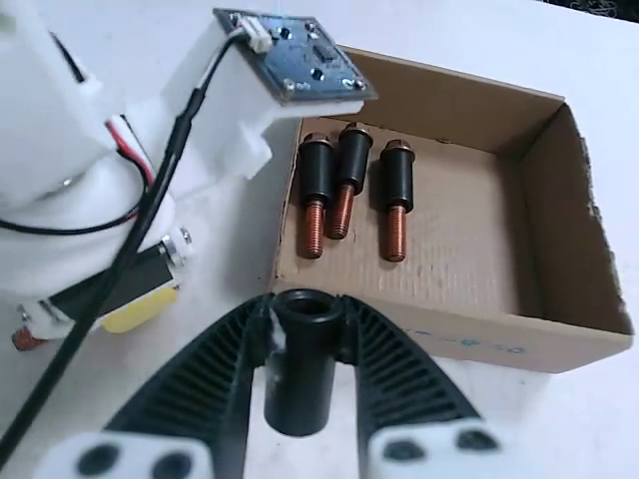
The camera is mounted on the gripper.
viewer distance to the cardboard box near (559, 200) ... 0.249 meters
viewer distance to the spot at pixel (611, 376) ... 0.229 meters
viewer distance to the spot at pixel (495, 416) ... 0.208 meters
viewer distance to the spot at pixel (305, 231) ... 0.231 meters
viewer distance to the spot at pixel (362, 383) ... 0.094 meters
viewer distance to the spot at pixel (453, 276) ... 0.242 meters
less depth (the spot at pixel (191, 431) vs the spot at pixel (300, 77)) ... the spot at pixel (191, 431)
